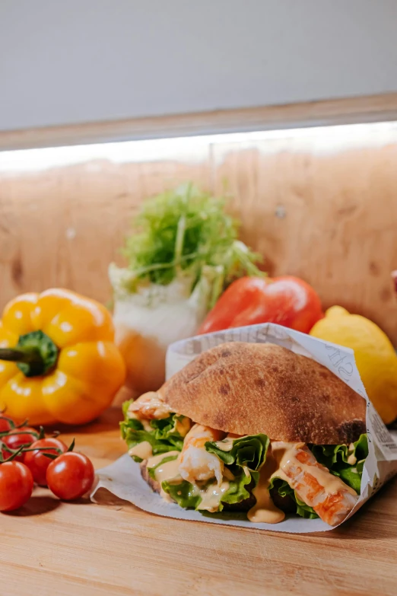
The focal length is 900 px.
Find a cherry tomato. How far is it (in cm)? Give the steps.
Position in the image: (41, 459)
Edges: (33, 476), (54, 438)
Apparent size = sqrt((54 - 33)^2 + (476 - 438)^2) = 43 px
Real size ≈ 3.0 cm
Distance = focal length * real size / apparent size = 900 * 3.0 / 43 = 62.8 cm
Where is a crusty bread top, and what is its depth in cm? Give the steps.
Position in the image: (267, 395)
Edges: (166, 381), (364, 413)
Apparent size = sqrt((364 - 166)^2 + (413 - 381)^2) = 201 px
Real size ≈ 12.9 cm
Distance = focal length * real size / apparent size = 900 * 12.9 / 201 = 57.8 cm
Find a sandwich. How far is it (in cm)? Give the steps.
Position in the image: (251, 435)
Edges: (121, 424), (367, 449)
Apparent size = sqrt((367 - 121)^2 + (449 - 424)^2) = 247 px
Real size ≈ 15.6 cm
Distance = focal length * real size / apparent size = 900 * 15.6 / 247 = 56.8 cm
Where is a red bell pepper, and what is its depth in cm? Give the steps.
Position in the image: (265, 304)
Edges: (209, 312), (319, 300)
Apparent size = sqrt((319 - 209)^2 + (312 - 300)^2) = 111 px
Real size ≈ 9.3 cm
Distance = focal length * real size / apparent size = 900 * 9.3 / 111 = 75.4 cm
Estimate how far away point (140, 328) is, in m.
0.78
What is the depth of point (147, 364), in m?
0.79
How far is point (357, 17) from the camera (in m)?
0.73
